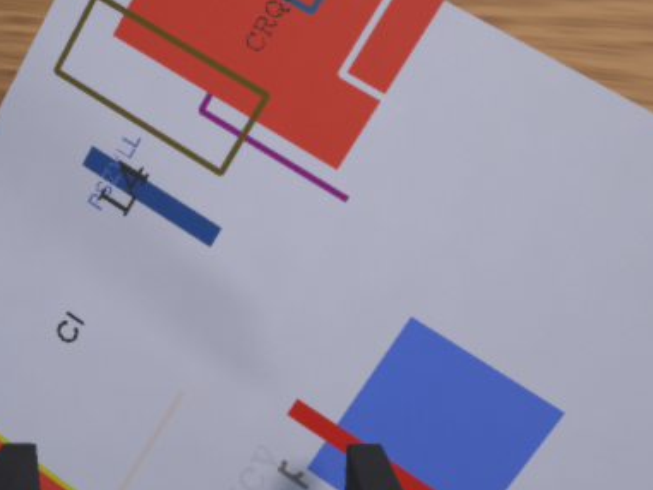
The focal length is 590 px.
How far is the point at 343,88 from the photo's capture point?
151 mm

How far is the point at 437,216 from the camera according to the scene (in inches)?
6.08

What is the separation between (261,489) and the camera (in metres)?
0.165

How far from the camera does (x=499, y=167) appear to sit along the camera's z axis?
0.501 feet

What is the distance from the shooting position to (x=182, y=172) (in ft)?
0.508

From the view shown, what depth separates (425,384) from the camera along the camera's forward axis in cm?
16.0

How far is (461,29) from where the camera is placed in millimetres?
149
